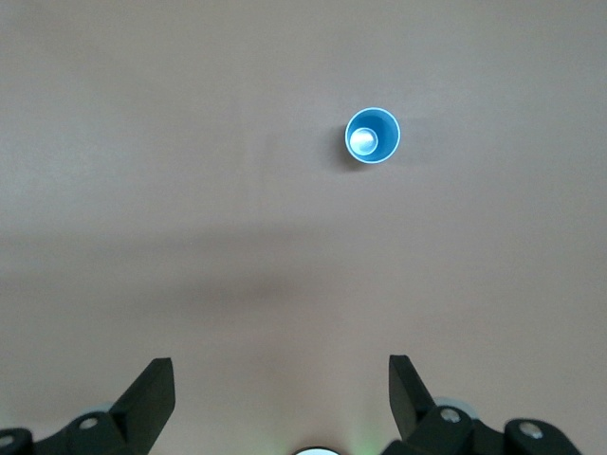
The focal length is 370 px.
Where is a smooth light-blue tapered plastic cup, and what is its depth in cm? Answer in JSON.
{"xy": [374, 130], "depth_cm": 61.2}
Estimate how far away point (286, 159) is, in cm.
64.4
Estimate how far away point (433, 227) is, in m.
0.650
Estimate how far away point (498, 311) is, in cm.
66.8
